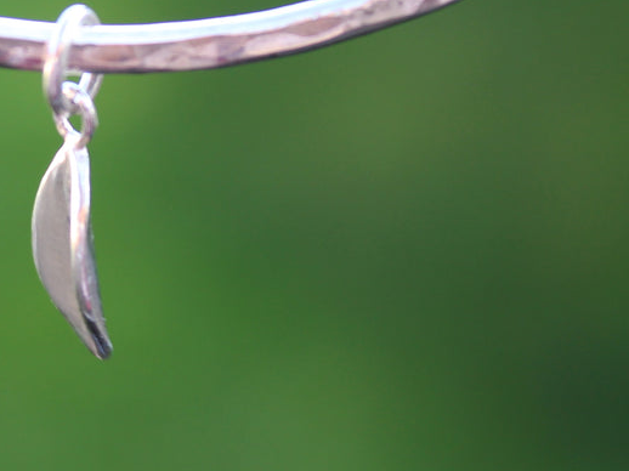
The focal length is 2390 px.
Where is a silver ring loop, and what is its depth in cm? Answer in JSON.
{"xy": [63, 60], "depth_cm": 9.5}
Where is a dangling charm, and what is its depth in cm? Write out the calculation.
Pixel: (69, 192)
Edges: (66, 12), (94, 353)
Size in pixels = √((94 − 66)² + (353 − 12)²) = 342 px
Actual size ≈ 1.4 cm
Distance = focal length × actual size / size in pixels = 2390 × 1.4 / 342 = 9.8 cm
